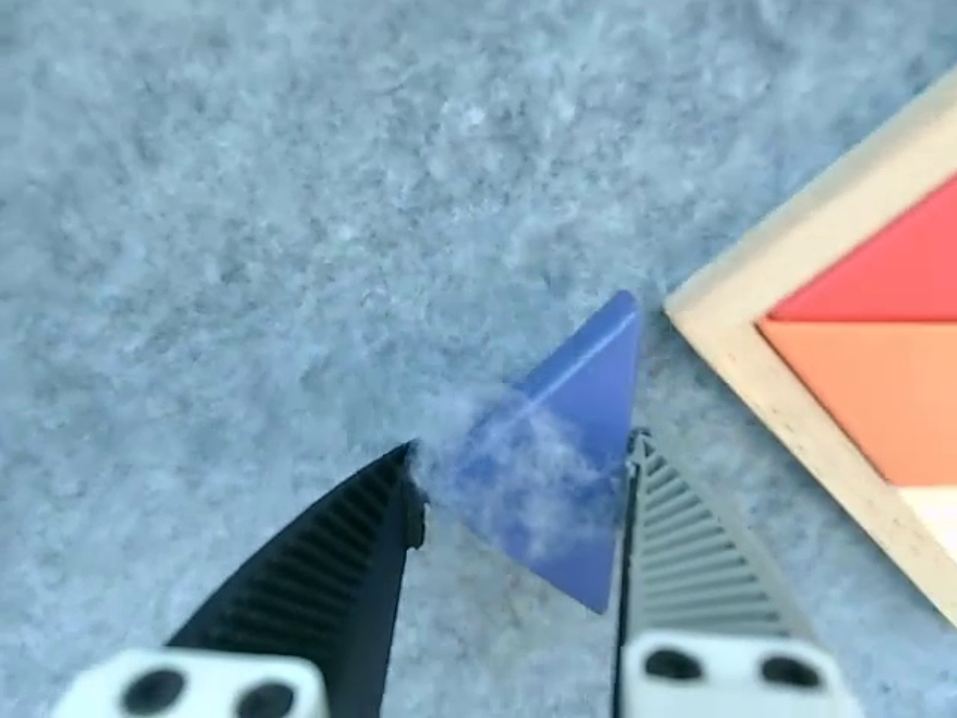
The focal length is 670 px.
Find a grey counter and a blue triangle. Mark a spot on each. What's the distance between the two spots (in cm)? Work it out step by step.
Grey counter: pixel (226, 226), depth ≈ 10.8 cm
Blue triangle: pixel (551, 448), depth ≈ 11.6 cm
Difference in the image plane ≈ 6.4 cm
Depth difference = 11.6 - 10.8 = 0.8 cm
Distance = √(difference in the image plane² + depth difference²) = √(6.4² + 0.8²) = 6.4 cm
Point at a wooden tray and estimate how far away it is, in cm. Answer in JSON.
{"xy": [748, 352], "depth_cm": 11.3}
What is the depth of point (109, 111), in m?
0.099
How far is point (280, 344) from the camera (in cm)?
11.9
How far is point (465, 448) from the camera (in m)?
0.119
